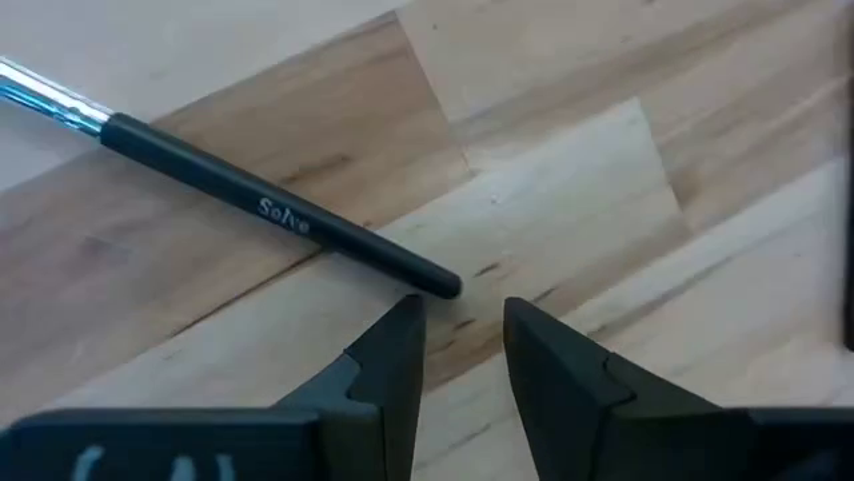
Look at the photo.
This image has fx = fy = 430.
(1) Seen from the wrist camera, should the robot steer its gripper left or right to approach the silver ferrule?
A) right
B) left
Solution: B
(2) With pixel columns counted from the left edge, is the silver ferrule's column minus the centre column positive or negative?
A) positive
B) negative
Solution: B
